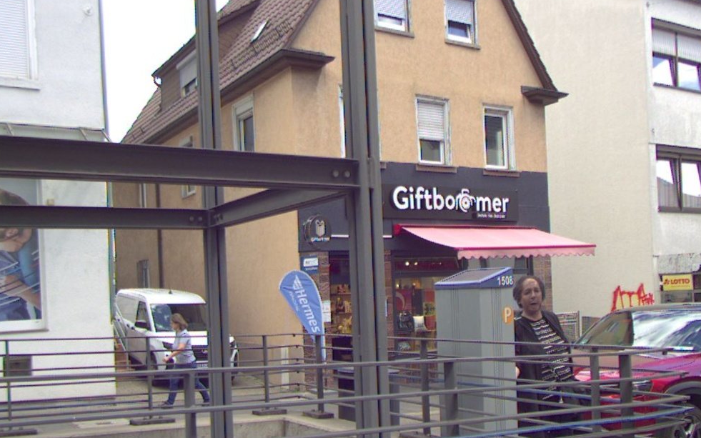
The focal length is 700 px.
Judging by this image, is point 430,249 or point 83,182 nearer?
point 83,182

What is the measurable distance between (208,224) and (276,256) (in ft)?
32.1

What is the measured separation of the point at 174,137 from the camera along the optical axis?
2.67 m

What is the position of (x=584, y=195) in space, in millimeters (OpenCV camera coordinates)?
(7056, -630, 22365)

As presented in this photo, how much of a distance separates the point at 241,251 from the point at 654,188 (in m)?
12.9

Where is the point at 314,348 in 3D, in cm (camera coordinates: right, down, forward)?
(-29, 98, 545)

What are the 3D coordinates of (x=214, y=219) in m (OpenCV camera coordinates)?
(-0.88, 0.00, 4.47)

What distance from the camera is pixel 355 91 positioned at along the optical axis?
3.15m

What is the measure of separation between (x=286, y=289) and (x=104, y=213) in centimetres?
964

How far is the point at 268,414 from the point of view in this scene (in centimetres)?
1004

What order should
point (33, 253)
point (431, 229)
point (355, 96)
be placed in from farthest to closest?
point (431, 229) → point (33, 253) → point (355, 96)

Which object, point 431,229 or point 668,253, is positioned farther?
point 668,253

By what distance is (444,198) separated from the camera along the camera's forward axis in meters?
16.0

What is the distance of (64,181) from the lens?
36.9ft

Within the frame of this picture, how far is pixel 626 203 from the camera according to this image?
21.2m

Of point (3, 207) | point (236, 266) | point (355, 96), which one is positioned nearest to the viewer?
point (355, 96)

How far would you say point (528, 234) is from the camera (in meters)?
15.8

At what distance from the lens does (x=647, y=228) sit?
20.7 metres

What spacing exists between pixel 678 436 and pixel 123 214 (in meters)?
5.14

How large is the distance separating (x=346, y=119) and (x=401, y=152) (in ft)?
41.1

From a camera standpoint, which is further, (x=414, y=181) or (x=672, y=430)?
(x=414, y=181)

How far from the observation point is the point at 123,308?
15.4 meters

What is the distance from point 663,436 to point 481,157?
45.2 feet
